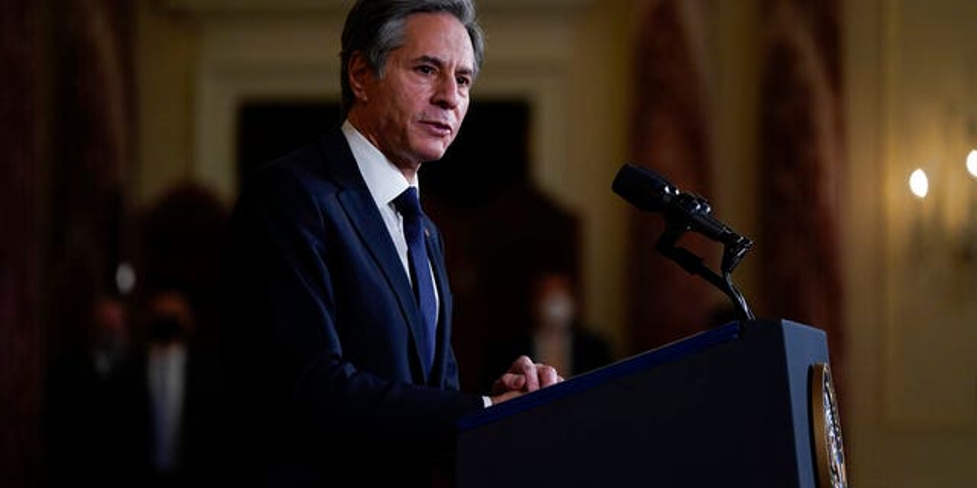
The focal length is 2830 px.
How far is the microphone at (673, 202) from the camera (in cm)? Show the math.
Edge pixels: (615, 175), (750, 243)
Real span across the view ≈ 20.4 cm
Span in the image = √((750 - 615)² + (243 - 175)²) = 151 px
Distance = focal length · real span / span in the image = 2830 · 20.4 / 151 = 382.3 cm
